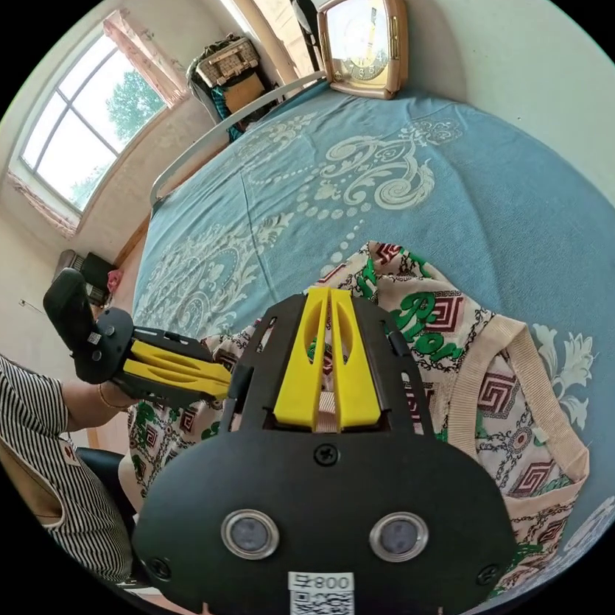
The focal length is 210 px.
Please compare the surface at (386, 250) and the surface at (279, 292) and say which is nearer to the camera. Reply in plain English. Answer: the surface at (386, 250)
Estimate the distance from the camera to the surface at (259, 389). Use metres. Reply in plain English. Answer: Around 0.067 metres.
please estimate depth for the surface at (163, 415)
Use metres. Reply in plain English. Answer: The surface at (163, 415) sits about 0.331 metres away.
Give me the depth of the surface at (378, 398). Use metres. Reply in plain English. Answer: Its depth is about 0.064 metres.
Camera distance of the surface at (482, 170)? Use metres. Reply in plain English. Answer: It's 0.214 metres away.
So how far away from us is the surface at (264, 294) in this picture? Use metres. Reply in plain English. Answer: The depth is 0.324 metres.
